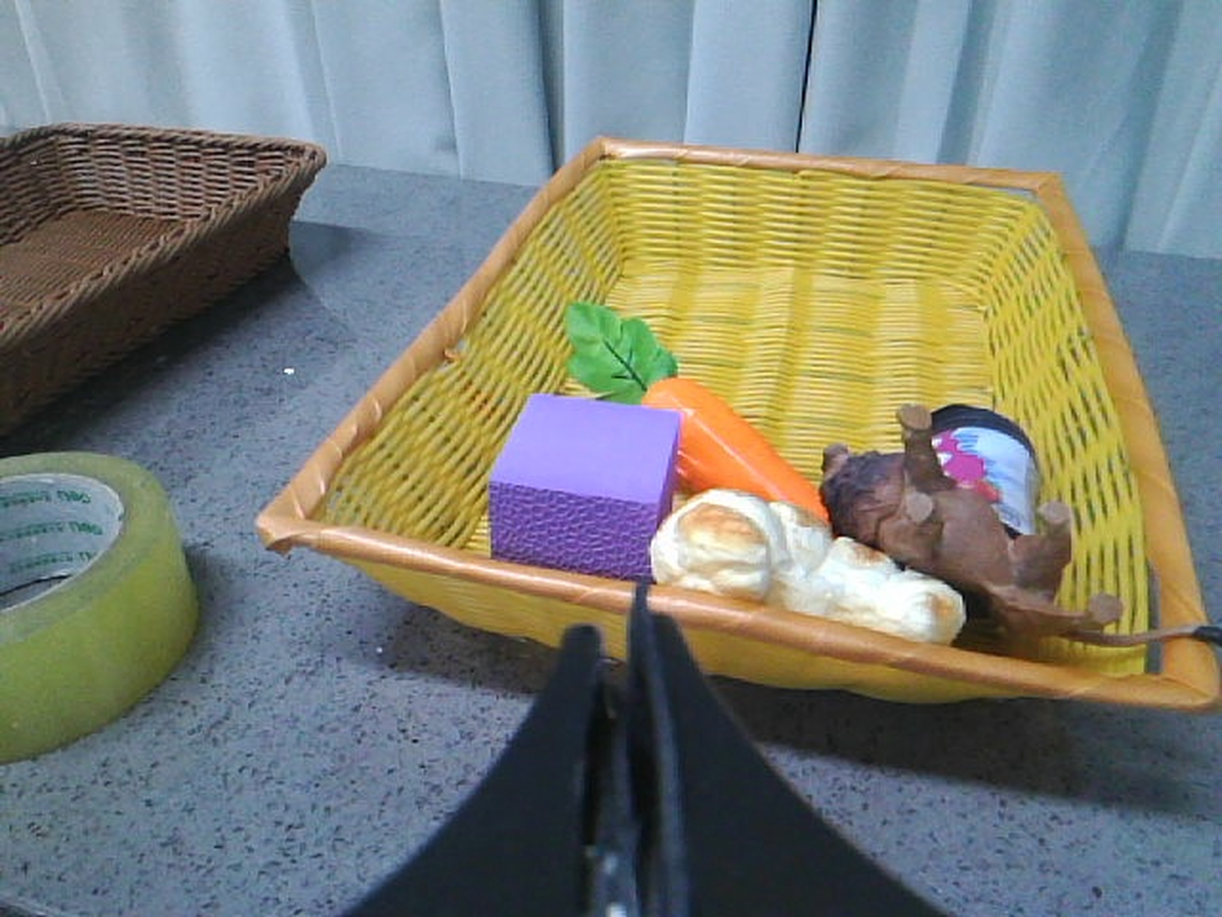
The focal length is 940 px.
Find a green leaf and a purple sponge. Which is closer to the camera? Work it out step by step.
Green leaf: at (617, 362), depth ≈ 42.9 cm
Purple sponge: at (583, 472), depth ≈ 32.2 cm
Compare the depths: 32.2 < 42.9
Answer: purple sponge
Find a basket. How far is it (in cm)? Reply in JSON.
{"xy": [829, 291], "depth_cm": 58.4}
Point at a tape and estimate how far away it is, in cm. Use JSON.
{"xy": [100, 610], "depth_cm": 30.5}
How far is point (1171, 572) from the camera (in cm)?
29.7
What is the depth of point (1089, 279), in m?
0.454
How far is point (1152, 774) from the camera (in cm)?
30.8
